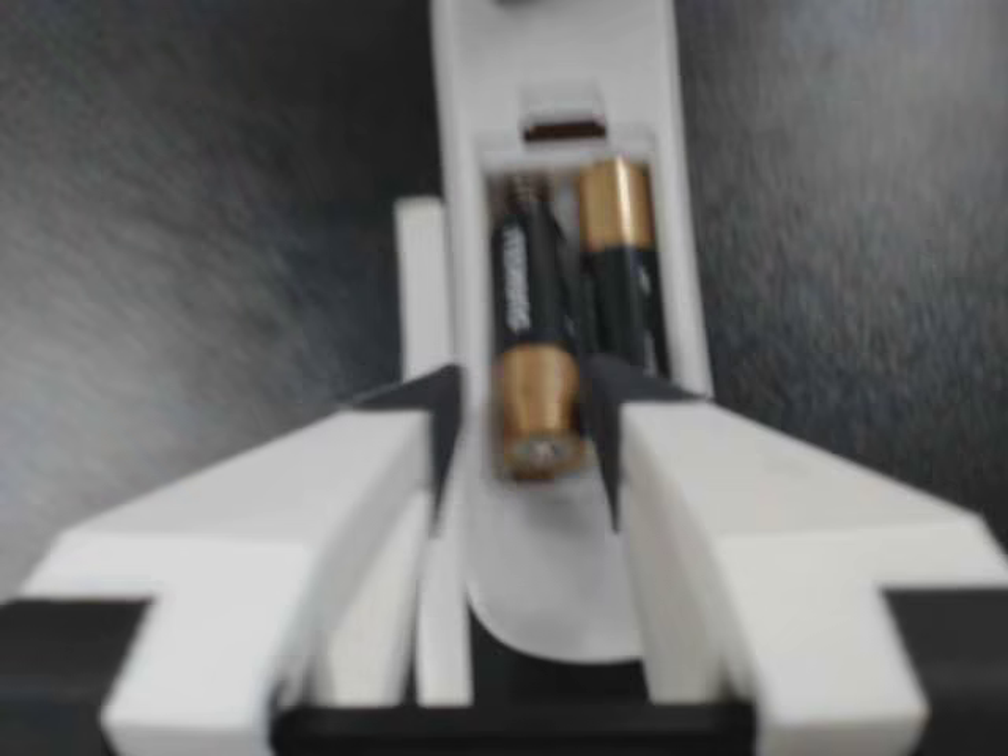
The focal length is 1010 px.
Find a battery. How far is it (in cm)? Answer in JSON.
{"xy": [537, 381], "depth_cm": 16.1}
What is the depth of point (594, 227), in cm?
18.2
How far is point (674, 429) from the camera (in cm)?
9.2
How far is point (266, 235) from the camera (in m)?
0.207
